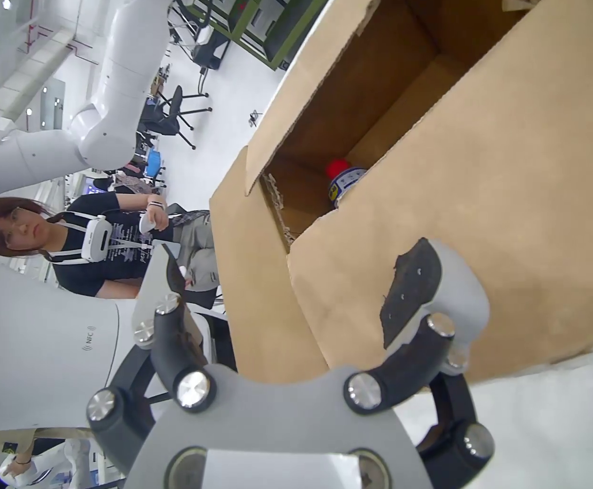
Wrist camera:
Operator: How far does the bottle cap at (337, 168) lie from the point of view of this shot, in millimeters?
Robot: 313 mm
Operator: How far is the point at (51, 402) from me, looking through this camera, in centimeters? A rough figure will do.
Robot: 28 cm
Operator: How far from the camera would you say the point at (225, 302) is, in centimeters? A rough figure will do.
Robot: 27 cm
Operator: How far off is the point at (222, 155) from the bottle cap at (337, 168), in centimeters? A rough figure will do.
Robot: 226 cm
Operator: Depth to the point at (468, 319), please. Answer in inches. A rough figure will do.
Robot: 3 in
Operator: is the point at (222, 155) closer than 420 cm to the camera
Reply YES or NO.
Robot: YES
